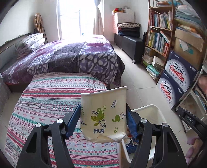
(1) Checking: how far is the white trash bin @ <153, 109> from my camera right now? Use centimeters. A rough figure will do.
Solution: about 32 cm
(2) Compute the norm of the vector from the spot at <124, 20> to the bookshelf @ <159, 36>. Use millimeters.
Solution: about 1226 mm
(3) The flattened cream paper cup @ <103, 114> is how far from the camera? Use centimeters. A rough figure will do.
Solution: about 10 cm
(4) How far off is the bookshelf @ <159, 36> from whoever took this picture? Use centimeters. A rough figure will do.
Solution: about 66 cm
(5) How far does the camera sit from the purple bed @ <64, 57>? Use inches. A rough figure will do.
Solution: about 21 in
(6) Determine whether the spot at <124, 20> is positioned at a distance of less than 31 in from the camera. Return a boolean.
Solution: false
